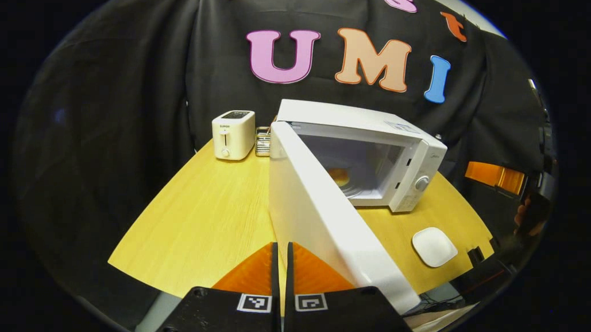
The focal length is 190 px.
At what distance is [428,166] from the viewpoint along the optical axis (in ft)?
1.18

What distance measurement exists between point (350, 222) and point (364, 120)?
1.142 feet

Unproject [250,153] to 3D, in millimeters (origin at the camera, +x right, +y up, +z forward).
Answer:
(-181, 56, 724)

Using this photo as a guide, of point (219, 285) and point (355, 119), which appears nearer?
point (219, 285)

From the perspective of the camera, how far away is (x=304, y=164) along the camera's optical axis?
19.9 centimetres

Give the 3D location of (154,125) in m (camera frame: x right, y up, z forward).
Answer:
(-0.571, 0.189, 0.568)

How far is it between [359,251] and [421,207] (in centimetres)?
52.1

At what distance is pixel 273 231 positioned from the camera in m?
0.39

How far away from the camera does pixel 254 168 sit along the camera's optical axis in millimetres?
625

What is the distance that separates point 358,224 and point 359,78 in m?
0.74

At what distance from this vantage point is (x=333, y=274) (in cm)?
9.3

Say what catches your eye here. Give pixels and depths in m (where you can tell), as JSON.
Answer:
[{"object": "small rack", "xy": [262, 140], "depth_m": 0.725}, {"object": "white dish", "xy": [434, 246]}, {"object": "cream toaster", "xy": [233, 134], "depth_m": 0.594}, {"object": "white microwave", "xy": [409, 155], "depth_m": 0.376}]

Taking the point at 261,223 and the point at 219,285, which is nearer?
the point at 219,285

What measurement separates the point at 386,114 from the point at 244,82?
0.61 m

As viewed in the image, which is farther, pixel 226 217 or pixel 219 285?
pixel 226 217

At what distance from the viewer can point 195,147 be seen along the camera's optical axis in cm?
85.2

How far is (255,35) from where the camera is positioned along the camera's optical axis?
59.4 centimetres

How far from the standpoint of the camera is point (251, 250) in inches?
12.95
